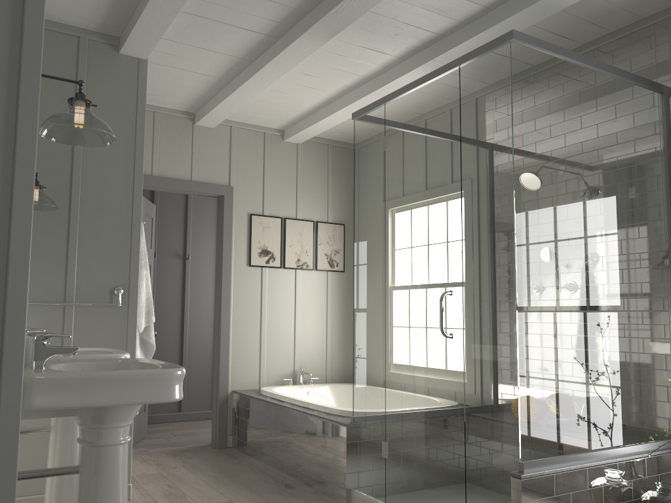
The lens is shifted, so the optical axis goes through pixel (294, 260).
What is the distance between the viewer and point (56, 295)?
3293 millimetres

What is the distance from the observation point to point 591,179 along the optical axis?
2772mm

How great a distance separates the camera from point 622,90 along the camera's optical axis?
117 inches

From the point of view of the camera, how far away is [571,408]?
2569 mm

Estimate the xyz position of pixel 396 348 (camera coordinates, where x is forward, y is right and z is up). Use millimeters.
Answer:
(3125, 545, -473)

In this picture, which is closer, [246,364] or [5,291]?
[5,291]

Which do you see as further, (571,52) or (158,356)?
(158,356)

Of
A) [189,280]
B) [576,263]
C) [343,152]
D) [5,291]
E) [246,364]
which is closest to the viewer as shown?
[5,291]

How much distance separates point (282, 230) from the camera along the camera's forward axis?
5.19 m

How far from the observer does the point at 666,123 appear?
10.2 feet

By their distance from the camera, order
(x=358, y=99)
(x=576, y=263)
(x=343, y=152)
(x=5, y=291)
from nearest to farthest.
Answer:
(x=5, y=291) → (x=576, y=263) → (x=358, y=99) → (x=343, y=152)

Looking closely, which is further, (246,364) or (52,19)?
(246,364)

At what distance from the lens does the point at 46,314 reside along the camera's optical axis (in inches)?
128

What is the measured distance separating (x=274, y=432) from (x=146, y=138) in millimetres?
2510

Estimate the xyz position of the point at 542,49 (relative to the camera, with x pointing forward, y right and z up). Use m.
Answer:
(2.65, 1.13, 0.97)

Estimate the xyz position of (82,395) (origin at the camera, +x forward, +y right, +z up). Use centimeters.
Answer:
(181, -66, -42)

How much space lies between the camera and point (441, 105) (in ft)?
9.62

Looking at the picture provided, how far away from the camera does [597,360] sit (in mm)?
2685

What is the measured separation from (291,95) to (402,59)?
97 centimetres

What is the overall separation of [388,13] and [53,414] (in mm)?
2657

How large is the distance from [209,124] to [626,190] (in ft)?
10.4

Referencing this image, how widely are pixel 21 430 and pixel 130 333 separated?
916 mm

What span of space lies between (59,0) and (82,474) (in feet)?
8.24
